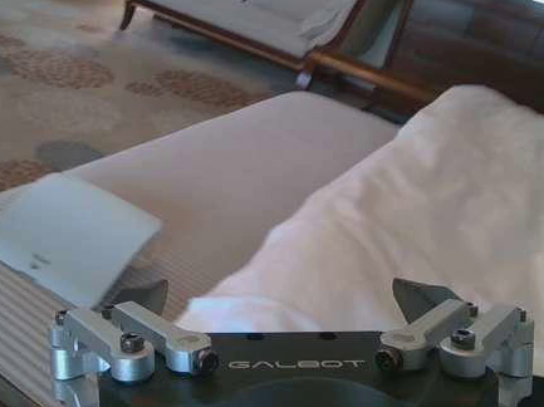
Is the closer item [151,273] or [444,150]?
[151,273]

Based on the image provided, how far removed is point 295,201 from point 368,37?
244.3 centimetres

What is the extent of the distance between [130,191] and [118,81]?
6.204 ft

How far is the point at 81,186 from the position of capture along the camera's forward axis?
672mm

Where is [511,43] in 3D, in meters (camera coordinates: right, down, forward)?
(1.305, -0.873, 2.685)

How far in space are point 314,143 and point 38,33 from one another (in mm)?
2341

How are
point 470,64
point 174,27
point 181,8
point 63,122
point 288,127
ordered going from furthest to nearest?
point 174,27 > point 181,8 > point 470,64 > point 63,122 > point 288,127

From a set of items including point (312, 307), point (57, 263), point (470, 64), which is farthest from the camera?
point (470, 64)

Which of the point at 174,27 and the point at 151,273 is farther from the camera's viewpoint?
the point at 174,27

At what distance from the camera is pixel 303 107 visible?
1.529 metres

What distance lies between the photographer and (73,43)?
2.867 meters

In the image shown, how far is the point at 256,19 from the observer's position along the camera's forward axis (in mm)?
3151

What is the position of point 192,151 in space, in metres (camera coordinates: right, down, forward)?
(-0.167, -0.111, 1.042)

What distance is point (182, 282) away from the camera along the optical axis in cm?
67.2

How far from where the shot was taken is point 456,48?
2808 millimetres

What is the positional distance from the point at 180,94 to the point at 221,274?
6.801 ft

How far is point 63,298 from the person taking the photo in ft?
1.890

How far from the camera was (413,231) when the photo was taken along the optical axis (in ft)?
1.856

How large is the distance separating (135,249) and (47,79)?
2.009 m

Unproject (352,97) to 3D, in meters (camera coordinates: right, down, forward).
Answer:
(0.569, -0.753, 3.500)

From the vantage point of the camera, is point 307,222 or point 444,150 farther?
point 444,150

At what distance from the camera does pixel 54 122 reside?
1.945 m

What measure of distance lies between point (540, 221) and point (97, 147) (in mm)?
1571
